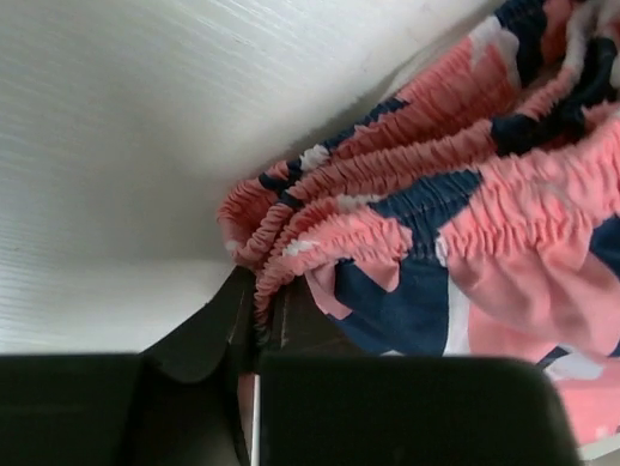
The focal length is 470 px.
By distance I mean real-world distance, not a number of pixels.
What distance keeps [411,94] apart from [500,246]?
0.049 metres

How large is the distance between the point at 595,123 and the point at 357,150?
0.062m

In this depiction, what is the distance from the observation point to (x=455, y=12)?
11.4cm

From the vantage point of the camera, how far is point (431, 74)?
0.128m

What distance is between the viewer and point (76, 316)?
0.163 metres

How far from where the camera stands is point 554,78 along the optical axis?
0.424 feet

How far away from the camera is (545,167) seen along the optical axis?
0.400ft

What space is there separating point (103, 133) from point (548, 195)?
0.116m

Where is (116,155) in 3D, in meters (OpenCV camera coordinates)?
(-0.050, -0.020, 0.119)

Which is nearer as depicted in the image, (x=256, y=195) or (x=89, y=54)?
(x=89, y=54)

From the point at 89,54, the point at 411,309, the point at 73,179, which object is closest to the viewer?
the point at 89,54

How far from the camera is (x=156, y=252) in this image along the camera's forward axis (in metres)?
0.149

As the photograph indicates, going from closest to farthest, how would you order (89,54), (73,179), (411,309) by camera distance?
(89,54)
(73,179)
(411,309)

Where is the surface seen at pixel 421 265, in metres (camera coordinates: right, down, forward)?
(0.032, 0.009, 0.135)

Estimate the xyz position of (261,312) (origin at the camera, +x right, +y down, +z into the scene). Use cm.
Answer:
(-1.1, 1.8, 10.9)

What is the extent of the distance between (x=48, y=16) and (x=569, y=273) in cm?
14.9

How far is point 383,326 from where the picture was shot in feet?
0.472

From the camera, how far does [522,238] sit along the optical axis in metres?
0.131

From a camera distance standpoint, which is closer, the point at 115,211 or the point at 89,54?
the point at 89,54

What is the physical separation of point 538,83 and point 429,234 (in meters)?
0.054

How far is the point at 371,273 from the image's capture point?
13.5cm

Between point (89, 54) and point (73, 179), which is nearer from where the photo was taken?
point (89, 54)

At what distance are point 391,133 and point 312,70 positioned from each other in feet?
0.109
